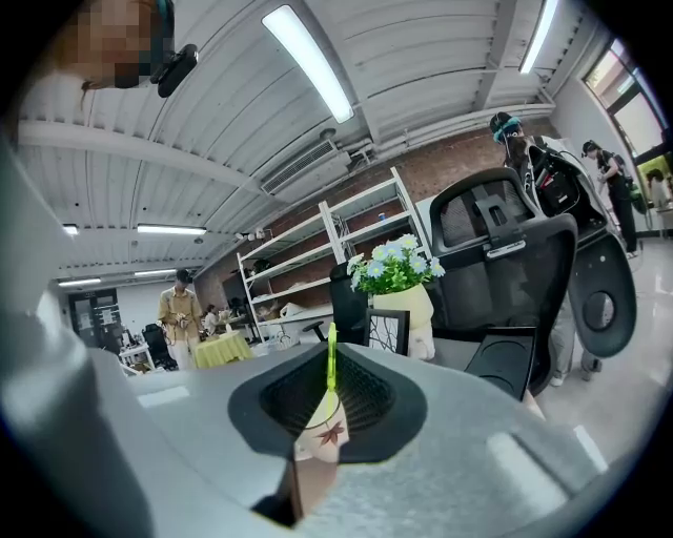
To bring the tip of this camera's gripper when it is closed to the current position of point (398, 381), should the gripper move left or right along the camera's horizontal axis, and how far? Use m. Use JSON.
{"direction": "right", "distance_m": 0.032}

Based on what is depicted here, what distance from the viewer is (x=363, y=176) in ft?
7.720

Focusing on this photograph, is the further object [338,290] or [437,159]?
[437,159]

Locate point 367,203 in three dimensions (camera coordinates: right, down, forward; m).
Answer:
(0.440, -0.880, 2.093)

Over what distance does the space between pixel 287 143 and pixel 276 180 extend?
0.583 metres

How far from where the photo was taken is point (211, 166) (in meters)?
1.526

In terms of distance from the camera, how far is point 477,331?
25.8cm

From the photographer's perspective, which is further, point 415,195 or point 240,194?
point 240,194

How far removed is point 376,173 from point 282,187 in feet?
4.970

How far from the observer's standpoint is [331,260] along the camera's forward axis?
2.609 meters

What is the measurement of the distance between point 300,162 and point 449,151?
88.40 inches

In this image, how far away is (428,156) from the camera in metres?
1.921

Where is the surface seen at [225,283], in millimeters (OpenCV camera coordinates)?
(-2696, 406, 3426)

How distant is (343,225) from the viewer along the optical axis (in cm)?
241.8

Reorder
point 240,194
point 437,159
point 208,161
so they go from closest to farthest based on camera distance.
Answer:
point 208,161 → point 437,159 → point 240,194

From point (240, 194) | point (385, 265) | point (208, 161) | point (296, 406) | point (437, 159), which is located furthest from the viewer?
point (240, 194)

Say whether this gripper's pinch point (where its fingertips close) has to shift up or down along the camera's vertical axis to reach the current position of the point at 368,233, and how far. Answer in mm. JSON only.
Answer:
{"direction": "up", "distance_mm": 476}

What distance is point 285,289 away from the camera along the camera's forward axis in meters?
3.034

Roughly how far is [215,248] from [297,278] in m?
3.104

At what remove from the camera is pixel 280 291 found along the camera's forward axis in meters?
3.097

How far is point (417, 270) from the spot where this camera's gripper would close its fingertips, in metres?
0.237

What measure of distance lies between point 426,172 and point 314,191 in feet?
5.991

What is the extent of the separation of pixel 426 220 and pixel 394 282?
1605mm

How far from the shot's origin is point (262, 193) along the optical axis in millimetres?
2420

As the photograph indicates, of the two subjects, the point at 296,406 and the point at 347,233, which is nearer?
the point at 296,406

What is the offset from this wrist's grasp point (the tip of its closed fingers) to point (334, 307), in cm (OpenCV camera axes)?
(-0.2, 36.5, 149.1)

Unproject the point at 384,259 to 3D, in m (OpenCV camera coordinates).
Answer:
(0.094, -0.015, 0.301)
